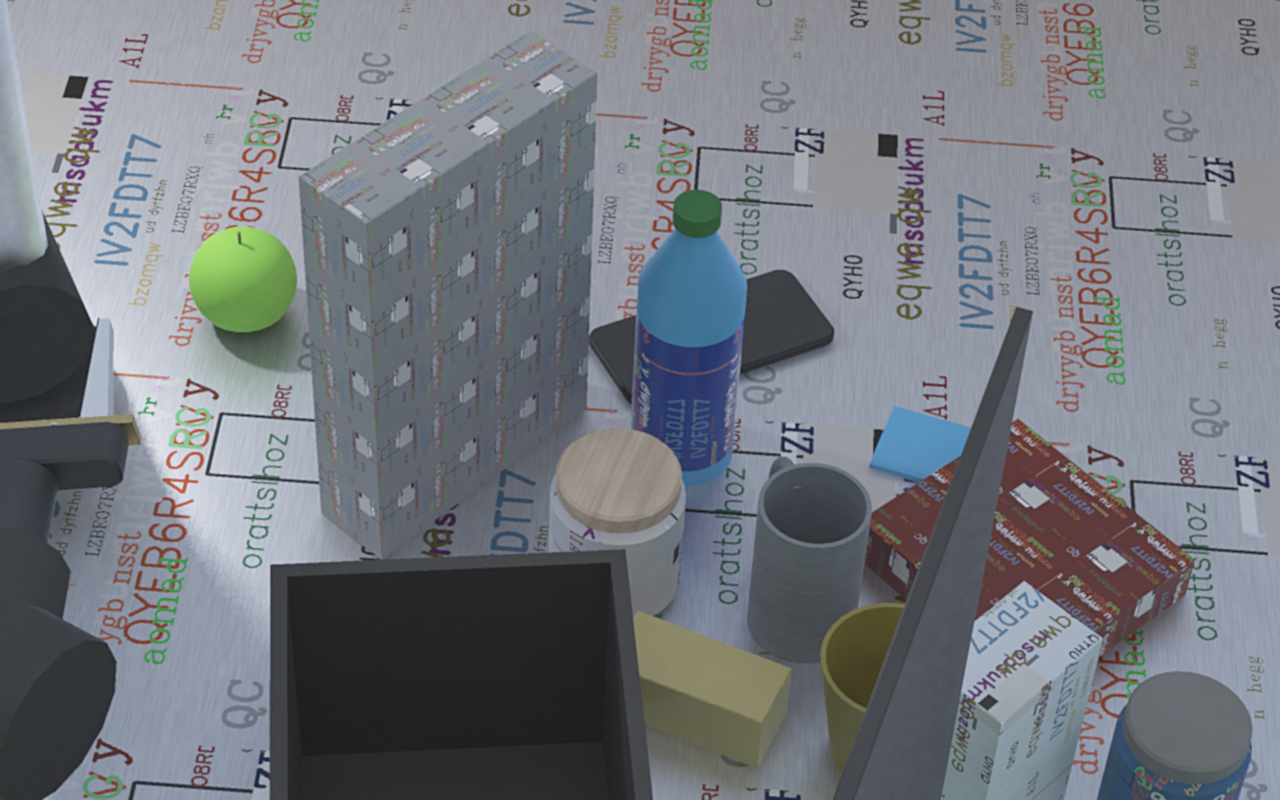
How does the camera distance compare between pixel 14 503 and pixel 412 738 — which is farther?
pixel 412 738

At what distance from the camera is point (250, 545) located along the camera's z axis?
183.2cm

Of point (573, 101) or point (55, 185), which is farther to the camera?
point (55, 185)

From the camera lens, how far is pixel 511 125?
167.9cm

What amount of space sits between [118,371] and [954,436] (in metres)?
0.566

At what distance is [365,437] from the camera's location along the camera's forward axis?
175.4 centimetres

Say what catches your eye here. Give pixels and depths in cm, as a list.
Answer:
- box (709,690): 170.7 cm

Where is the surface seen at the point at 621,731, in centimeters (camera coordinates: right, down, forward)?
(-1.0, 18.3, 157.6)

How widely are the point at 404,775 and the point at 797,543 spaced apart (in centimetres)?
27.3

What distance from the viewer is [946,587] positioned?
124.2cm

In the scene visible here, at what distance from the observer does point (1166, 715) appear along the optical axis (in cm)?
163.0

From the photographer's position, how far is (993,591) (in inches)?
70.09

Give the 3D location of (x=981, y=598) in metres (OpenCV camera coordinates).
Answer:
(0.212, 0.123, 1.776)

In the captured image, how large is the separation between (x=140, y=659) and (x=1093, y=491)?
61.4 cm

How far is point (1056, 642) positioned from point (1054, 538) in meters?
0.229

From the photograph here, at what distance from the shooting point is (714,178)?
2093 mm

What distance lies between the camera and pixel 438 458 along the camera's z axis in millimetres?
1814

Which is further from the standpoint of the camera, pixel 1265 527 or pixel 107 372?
pixel 1265 527
